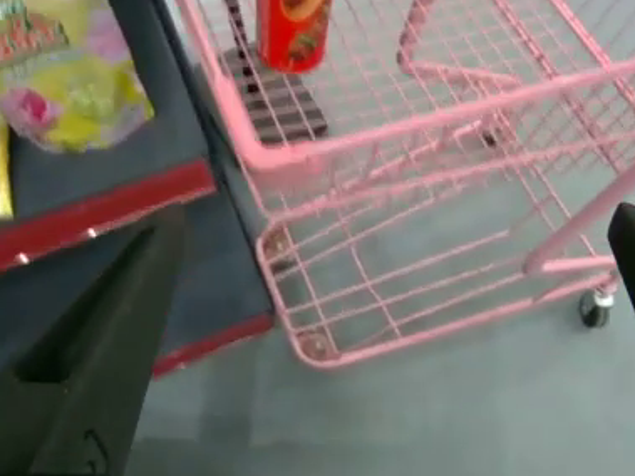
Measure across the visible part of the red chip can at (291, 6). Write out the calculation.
True span ≈ 6.1 cm
Edges: (258, 6), (330, 6)
Apparent span = 330 - 258 = 72 px
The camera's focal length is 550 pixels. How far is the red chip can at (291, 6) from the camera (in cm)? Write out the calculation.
Distance = focal length · true span / apparent span = 550 · 6.1 / 72 = 46.6 cm
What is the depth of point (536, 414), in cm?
101.6
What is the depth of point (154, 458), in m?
0.958
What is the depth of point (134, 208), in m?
0.600
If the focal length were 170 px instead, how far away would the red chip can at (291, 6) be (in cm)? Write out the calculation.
Distance = focal length · true span / apparent span = 170 · 6.1 / 72 = 14.4 cm
